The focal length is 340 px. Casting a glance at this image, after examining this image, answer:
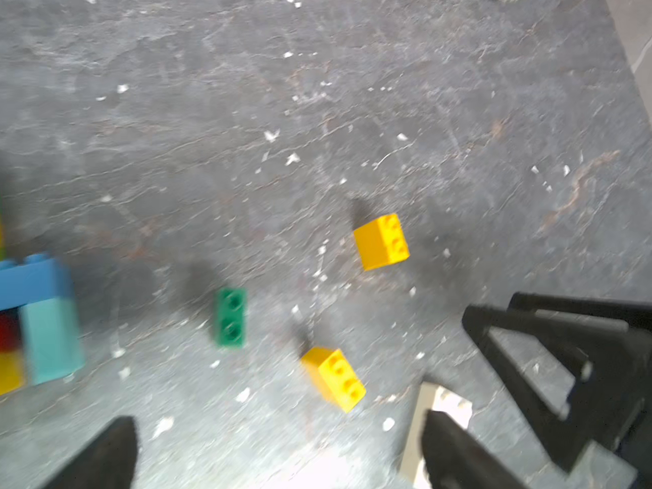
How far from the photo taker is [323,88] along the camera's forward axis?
297 mm

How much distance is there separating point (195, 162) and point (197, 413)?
0.161 m

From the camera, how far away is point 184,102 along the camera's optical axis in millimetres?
242

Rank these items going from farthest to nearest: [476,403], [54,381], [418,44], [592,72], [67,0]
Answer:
[592,72], [418,44], [476,403], [67,0], [54,381]

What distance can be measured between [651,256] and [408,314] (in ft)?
1.077

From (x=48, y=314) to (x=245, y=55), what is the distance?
22.6 cm

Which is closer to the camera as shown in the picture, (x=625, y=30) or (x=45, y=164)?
(x=45, y=164)

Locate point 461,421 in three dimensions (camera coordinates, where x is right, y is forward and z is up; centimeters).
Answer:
(9.6, 26.1, -12.0)

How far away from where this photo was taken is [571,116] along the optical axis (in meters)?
0.429

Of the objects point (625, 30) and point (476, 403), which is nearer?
point (476, 403)

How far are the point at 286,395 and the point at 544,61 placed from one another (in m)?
0.449

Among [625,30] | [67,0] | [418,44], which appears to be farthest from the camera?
[625,30]

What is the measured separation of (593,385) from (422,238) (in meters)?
0.162

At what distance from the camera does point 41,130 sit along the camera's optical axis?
19.8 cm

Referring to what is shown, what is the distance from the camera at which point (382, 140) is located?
311mm

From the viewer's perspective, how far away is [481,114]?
0.369m

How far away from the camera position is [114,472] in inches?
3.02

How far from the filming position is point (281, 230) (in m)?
0.254

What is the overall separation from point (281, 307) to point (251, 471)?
10.0 centimetres

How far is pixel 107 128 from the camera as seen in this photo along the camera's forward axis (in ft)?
0.708

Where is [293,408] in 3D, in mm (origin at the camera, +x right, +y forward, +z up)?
(-24, 232, -106)

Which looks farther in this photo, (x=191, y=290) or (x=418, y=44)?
(x=418, y=44)

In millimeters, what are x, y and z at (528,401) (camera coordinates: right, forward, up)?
(95, 178, -71)
